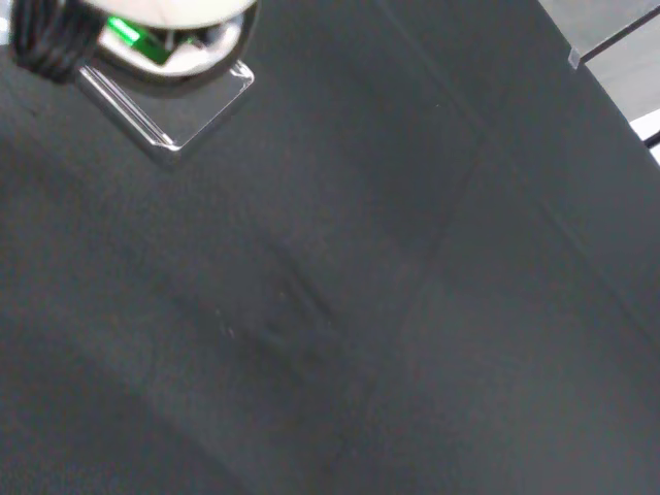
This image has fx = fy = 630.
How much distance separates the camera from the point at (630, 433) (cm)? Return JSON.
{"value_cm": 59.2}
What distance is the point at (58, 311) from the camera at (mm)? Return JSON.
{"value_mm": 296}
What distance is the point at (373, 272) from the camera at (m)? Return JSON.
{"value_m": 0.443}
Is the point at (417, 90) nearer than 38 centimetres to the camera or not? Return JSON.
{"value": false}
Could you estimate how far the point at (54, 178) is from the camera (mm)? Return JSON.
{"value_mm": 317}
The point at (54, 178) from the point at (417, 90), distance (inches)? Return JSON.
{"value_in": 13.4}
